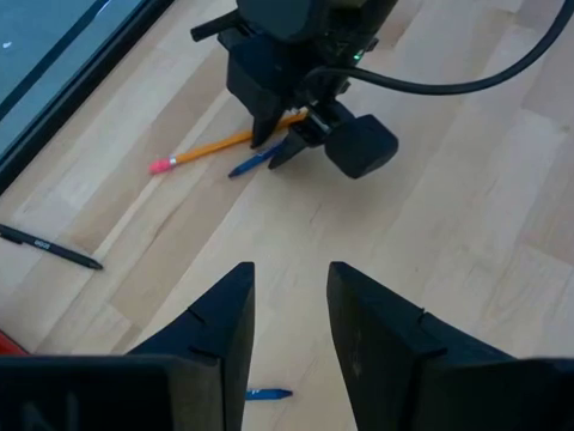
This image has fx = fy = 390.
How far is the spot at pixel (x=117, y=352) from me, looking through this camera? No need to be exact. -> That's 0.34 m.
As seen in the photo, which lies farther from the camera: the spot at pixel (x=0, y=214) or the spot at pixel (x=512, y=290)? -> The spot at pixel (x=0, y=214), by depth.
camera to the spot at pixel (x=437, y=174) distance pls
No need to be exact. -> Close to 0.38 m.
